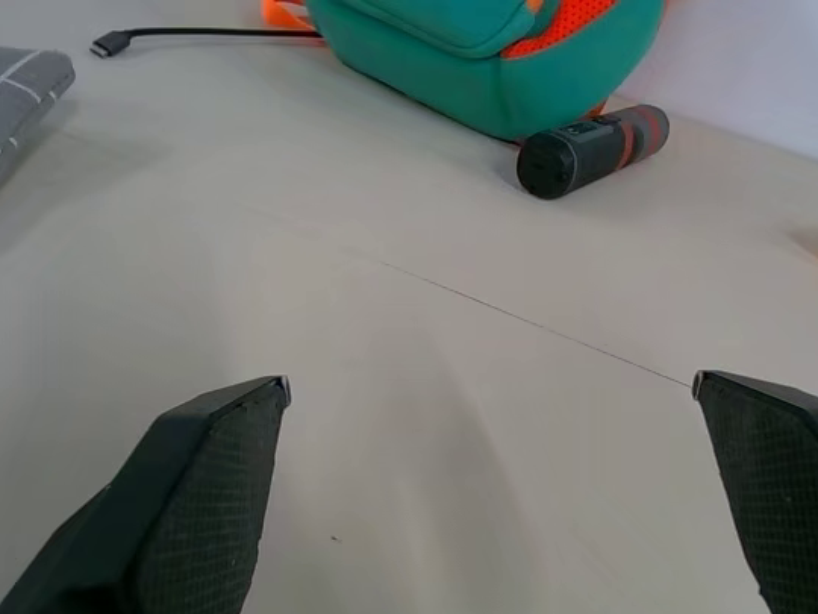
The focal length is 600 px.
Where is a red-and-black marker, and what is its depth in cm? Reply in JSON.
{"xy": [568, 158], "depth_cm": 34.6}
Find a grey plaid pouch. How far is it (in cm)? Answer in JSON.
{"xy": [29, 79], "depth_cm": 29.2}
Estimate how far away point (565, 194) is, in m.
0.362
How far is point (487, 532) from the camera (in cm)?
16.5
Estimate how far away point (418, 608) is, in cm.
14.3
